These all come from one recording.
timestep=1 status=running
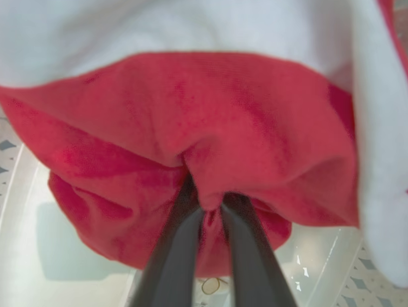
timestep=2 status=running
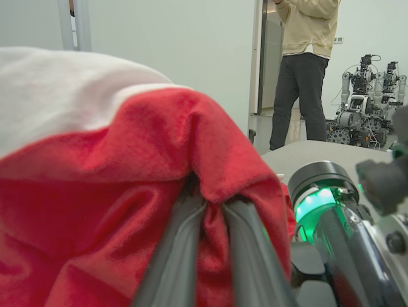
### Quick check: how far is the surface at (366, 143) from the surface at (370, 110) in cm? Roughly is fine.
38 centimeters.

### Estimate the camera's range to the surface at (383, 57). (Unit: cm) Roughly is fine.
305 centimeters.

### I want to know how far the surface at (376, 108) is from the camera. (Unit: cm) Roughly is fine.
256 centimeters.

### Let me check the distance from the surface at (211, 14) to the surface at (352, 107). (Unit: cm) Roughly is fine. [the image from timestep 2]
220 centimeters.

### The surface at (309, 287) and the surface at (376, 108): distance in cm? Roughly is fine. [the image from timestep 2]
310 centimeters.

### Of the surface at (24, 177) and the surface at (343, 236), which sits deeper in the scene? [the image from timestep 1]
The surface at (343, 236).

